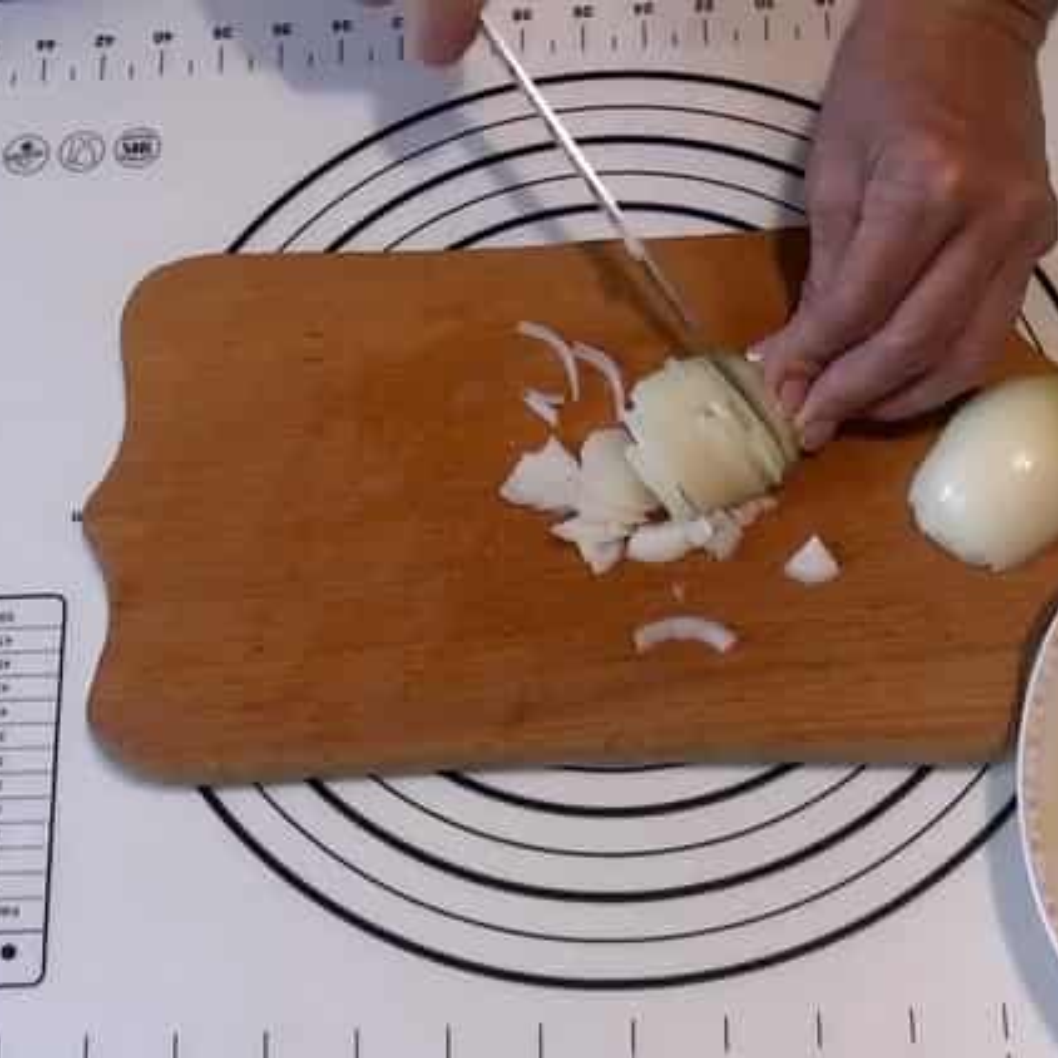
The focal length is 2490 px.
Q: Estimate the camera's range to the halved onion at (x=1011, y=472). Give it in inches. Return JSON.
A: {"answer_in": 27.4}
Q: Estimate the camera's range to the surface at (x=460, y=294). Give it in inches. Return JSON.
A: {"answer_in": 29.2}
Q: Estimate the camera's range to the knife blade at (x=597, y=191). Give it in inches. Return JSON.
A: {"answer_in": 28.9}
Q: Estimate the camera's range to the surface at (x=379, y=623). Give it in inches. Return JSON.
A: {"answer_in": 27.7}
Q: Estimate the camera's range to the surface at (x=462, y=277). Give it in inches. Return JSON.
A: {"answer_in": 29.3}
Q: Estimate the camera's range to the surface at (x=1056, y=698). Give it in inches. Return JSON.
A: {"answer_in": 26.2}
